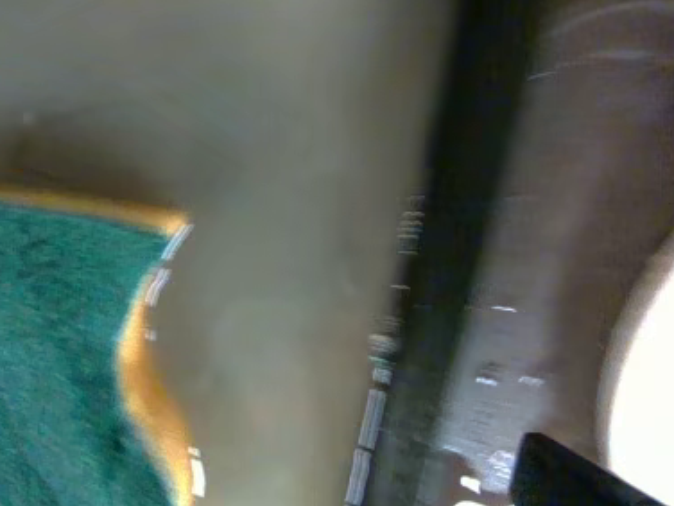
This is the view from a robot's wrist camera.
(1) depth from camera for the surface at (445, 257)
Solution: 0.165 meters
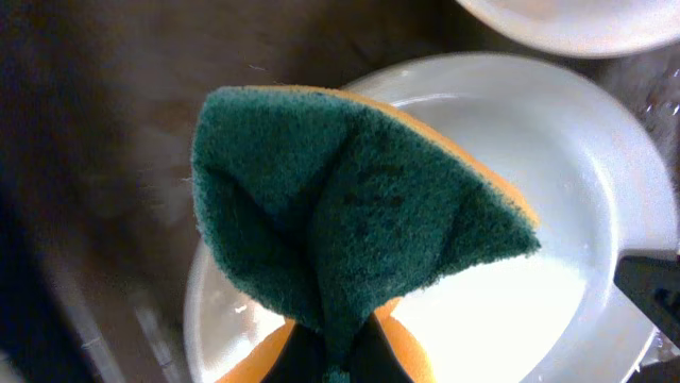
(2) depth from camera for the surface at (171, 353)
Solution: 0.138 meters
